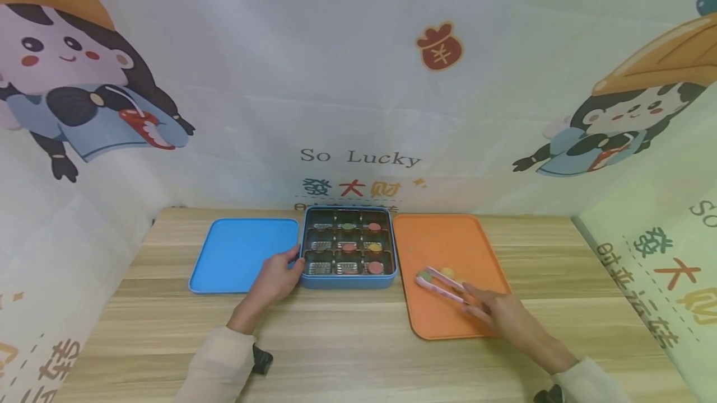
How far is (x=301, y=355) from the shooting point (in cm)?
46.9

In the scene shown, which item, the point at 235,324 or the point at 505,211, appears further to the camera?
the point at 505,211

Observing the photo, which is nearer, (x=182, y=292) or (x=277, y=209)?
(x=182, y=292)

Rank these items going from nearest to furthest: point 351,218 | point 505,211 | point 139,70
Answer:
point 139,70
point 351,218
point 505,211

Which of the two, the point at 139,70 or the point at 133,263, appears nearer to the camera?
the point at 139,70

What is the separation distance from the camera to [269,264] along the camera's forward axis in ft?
1.57

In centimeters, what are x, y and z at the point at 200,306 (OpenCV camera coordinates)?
(-28.8, 20.5, 50.0)

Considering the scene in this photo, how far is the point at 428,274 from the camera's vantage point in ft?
1.91

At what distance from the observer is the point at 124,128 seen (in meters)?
0.48

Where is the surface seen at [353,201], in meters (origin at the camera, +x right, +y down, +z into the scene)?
(-0.031, 0.003, 0.651)

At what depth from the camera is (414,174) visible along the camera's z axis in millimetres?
566

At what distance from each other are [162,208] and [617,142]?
930 millimetres

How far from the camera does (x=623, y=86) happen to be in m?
0.41

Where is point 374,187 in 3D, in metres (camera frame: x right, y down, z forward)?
(0.014, -0.030, 0.604)

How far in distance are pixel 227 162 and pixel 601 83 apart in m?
0.61

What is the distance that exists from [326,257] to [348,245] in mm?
58

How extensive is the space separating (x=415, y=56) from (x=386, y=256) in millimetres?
396

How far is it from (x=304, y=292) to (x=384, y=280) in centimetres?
15.5

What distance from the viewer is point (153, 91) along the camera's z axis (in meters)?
0.42

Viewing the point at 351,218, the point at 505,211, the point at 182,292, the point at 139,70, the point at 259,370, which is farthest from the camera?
the point at 505,211

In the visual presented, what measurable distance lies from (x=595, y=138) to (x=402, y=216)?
0.41 meters

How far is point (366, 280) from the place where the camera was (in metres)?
0.54

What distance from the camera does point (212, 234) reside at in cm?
60.0
